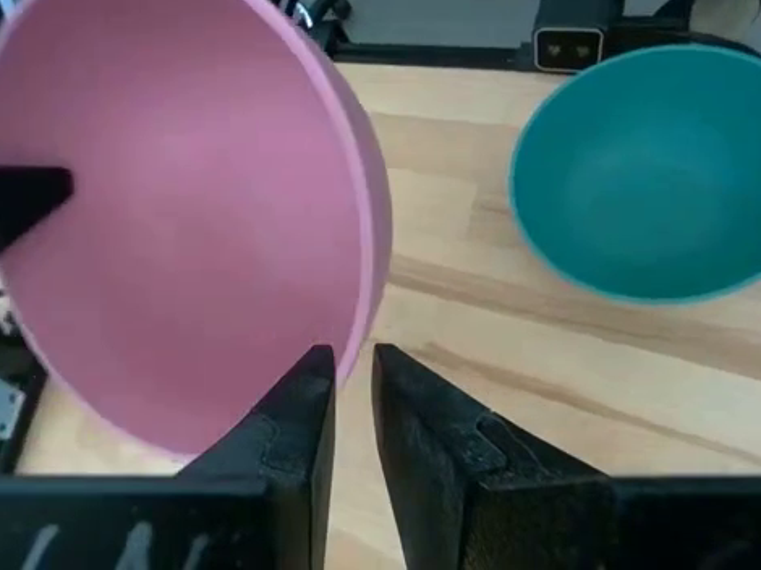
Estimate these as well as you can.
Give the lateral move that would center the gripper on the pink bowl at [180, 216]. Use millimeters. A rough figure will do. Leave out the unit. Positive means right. -61
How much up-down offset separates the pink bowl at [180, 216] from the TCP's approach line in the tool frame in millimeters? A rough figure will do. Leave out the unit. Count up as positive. 10
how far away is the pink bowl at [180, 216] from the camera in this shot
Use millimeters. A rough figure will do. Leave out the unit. 203
